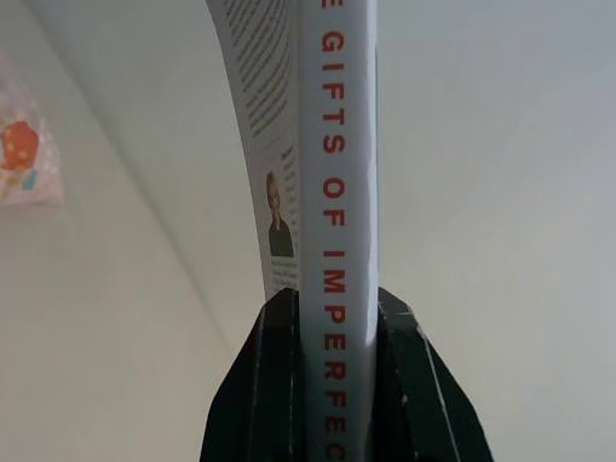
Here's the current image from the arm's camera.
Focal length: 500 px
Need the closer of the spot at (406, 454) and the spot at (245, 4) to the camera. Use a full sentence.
Of the spot at (406, 454) and the spot at (245, 4), the lower depth value goes to the spot at (406, 454).
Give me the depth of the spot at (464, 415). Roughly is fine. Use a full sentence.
The range from the camera to the spot at (464, 415) is 66 millimetres.
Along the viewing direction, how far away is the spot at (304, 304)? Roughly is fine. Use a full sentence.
The spot at (304, 304) lies at roughly 76 millimetres from the camera.
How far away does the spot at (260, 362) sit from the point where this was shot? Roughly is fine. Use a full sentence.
The spot at (260, 362) lies at roughly 73 millimetres from the camera.
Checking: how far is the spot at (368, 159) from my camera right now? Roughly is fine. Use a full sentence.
The camera is separated from the spot at (368, 159) by 74 millimetres.
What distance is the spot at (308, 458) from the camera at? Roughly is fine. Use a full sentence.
The spot at (308, 458) lies at roughly 77 millimetres from the camera.
